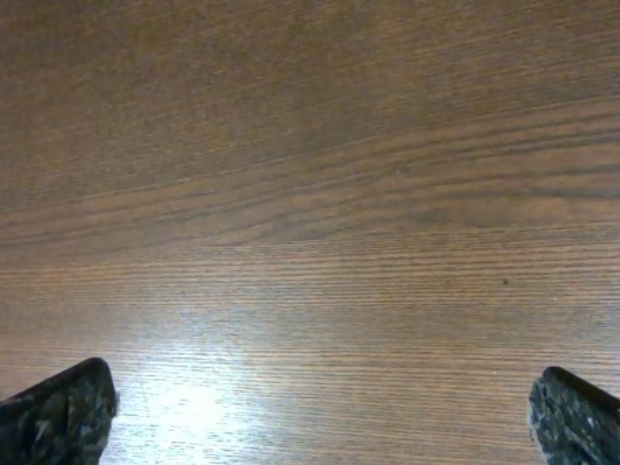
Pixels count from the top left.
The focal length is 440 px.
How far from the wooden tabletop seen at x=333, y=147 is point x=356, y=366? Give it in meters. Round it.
Around 0.10 meters
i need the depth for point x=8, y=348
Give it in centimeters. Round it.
Around 29 centimeters
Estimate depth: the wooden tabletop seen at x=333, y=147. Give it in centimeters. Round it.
Around 19 centimeters
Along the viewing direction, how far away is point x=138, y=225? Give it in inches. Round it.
Around 9 inches
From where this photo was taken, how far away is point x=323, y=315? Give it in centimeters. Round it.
Around 21 centimeters
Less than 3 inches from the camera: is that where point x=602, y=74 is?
No
